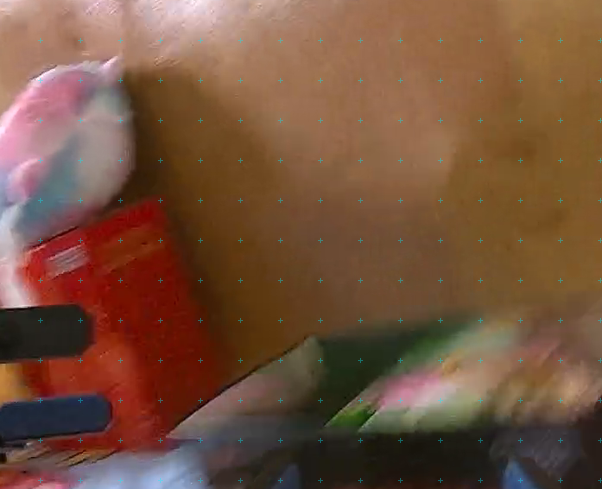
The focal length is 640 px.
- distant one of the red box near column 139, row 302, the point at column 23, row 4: the point at column 23, row 4
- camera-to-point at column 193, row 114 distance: 51.4 centimeters
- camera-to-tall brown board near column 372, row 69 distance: 41.1 centimeters
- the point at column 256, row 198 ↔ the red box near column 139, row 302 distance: 12.4 centimeters
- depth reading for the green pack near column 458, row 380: 23.2 centimeters
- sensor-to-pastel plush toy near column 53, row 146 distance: 46.4 centimeters
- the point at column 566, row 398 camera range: 18.0 centimeters
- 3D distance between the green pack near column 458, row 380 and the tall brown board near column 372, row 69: 24.5 centimeters
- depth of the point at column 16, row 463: 55.6 centimeters
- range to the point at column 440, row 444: 20.0 centimeters
